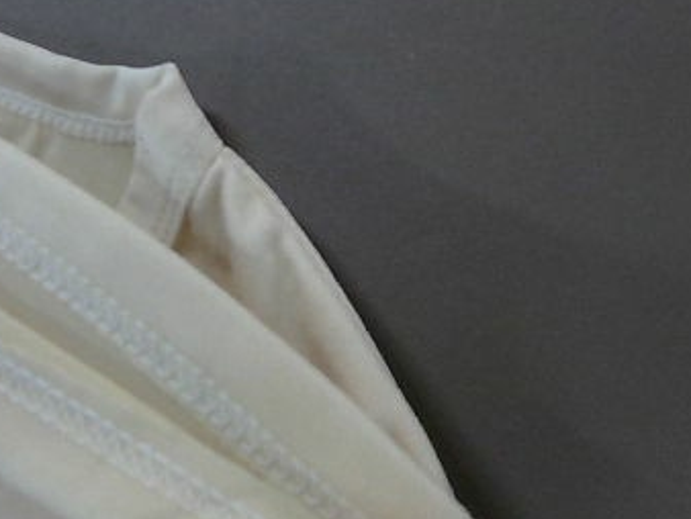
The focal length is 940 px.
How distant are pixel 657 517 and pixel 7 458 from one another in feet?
0.440

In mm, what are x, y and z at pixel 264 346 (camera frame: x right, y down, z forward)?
(-16, 17, 194)

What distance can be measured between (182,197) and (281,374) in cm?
4.5

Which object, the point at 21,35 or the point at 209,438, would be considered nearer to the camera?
the point at 209,438

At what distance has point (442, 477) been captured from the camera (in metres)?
0.196

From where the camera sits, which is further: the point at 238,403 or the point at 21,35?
the point at 21,35

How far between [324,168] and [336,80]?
20 millimetres

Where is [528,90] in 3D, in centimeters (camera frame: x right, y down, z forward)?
(3.9, -3.6, 20.1)

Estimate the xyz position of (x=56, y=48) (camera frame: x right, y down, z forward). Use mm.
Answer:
(-66, -48, 212)

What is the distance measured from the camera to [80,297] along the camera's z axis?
0.200 m

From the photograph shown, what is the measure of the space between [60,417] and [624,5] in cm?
14.7

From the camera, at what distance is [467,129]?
7.95 inches

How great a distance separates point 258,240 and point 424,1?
0.064 m

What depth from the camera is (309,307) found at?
20.2 centimetres

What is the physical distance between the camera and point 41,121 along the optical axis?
8.31 inches

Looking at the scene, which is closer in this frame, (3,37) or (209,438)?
(209,438)

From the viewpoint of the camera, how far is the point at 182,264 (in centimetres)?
20.1

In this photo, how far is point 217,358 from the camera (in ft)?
0.636

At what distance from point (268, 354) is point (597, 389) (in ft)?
0.223

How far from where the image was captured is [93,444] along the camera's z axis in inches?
7.80

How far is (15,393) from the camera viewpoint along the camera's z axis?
7.96 inches
